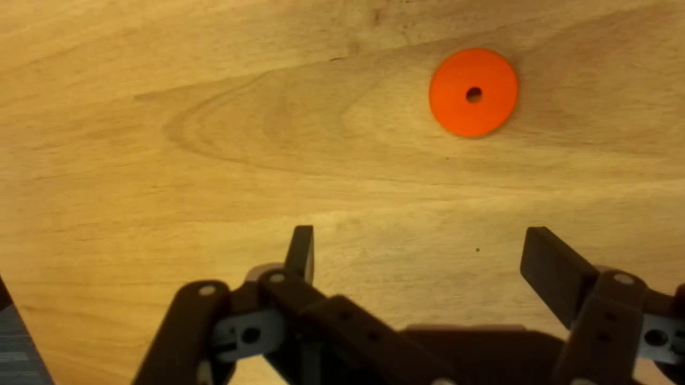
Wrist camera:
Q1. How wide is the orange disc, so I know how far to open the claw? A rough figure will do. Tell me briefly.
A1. The orange disc: about 0.04 m.

